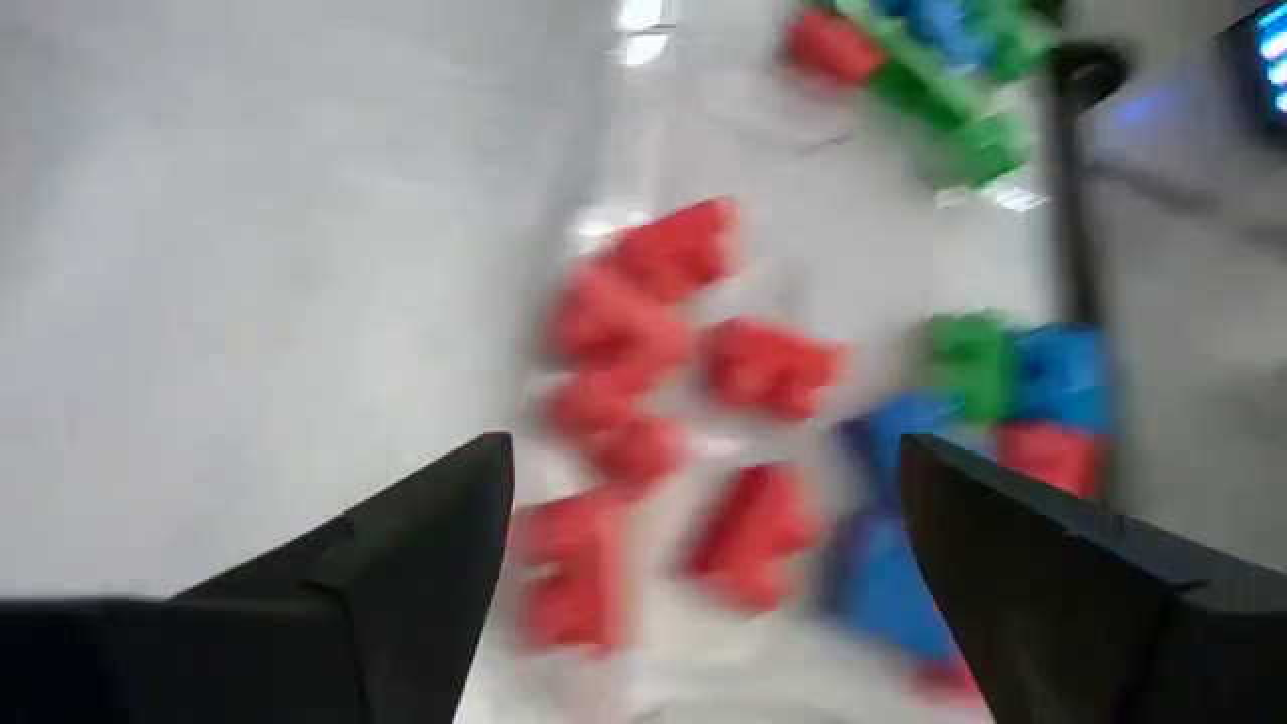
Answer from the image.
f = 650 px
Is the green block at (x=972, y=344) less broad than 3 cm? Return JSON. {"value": false}
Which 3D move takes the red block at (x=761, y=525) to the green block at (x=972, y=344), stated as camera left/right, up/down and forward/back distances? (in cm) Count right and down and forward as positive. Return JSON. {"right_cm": 14.0, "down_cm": -8.5, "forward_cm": 8.4}
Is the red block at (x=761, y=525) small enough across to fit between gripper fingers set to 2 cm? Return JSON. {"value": false}
